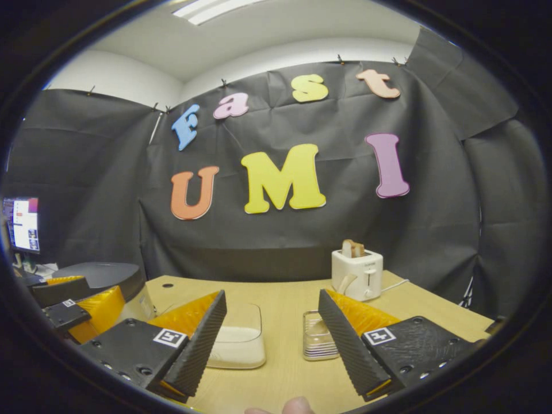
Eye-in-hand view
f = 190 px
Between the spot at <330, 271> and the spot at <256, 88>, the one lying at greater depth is the spot at <256, 88>.
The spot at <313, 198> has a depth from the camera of 76.3 cm.
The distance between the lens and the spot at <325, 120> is 79.1 cm.
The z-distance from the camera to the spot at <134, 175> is 101.7 cm.
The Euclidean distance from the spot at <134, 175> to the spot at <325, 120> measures 123.7 cm.
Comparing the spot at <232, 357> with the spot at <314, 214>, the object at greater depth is the spot at <314, 214>.
